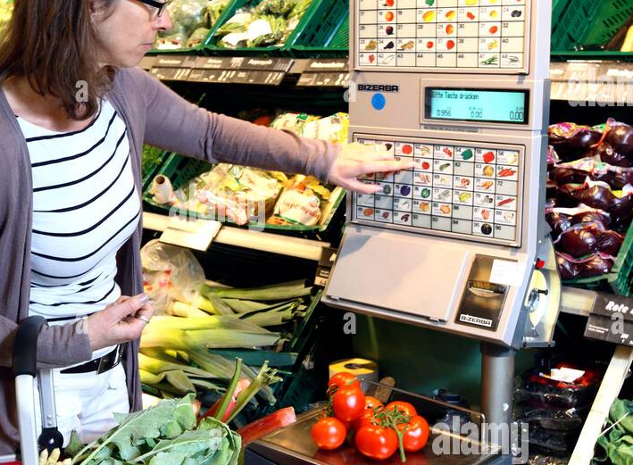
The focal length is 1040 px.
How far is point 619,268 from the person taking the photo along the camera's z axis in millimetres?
2341

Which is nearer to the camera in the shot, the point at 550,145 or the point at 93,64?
the point at 93,64

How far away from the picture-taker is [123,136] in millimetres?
2147

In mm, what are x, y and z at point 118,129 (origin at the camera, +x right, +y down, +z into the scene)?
(-412, -214, 2128)

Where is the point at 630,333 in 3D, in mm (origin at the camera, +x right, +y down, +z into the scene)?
(662, 214, 2266)

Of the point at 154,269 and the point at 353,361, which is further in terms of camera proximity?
the point at 154,269

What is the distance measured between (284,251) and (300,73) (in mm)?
513

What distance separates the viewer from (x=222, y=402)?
2.47 m

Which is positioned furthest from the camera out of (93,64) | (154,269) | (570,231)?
(154,269)

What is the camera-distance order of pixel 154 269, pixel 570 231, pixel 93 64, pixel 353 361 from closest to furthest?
1. pixel 93 64
2. pixel 570 231
3. pixel 353 361
4. pixel 154 269

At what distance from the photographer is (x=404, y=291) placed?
2261mm

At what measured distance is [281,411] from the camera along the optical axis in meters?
2.59

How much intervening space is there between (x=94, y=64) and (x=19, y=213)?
0.31 meters

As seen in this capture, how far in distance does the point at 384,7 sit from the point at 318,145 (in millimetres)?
330

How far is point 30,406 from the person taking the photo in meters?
1.62

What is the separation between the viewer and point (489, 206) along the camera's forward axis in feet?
7.10

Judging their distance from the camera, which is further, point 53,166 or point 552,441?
point 552,441

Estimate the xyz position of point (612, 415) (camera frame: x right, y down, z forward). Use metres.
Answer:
(0.67, 0.42, 2.44)

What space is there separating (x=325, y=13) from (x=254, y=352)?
1.05m

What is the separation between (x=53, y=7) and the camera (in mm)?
1860

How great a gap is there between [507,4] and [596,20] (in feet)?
3.34

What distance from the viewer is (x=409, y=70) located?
7.36ft

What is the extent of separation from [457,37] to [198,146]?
663mm
